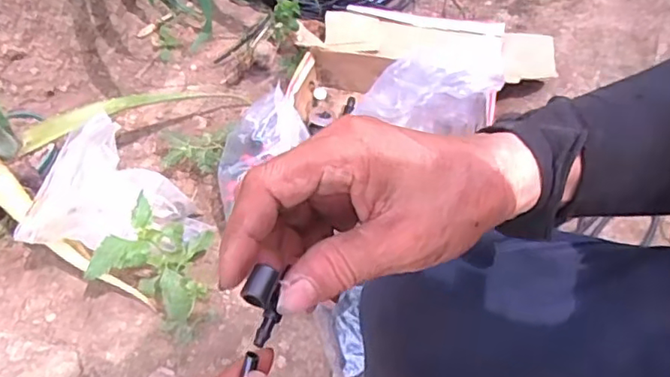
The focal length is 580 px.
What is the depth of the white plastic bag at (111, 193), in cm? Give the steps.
Endpoints: (16, 227), (212, 227)
Real size ≈ 25.7 cm
Size in pixels = 212 - 16 = 196 px
Distance = focal length * real size / size in pixels = 580 * 25.7 / 196 = 76.1 cm
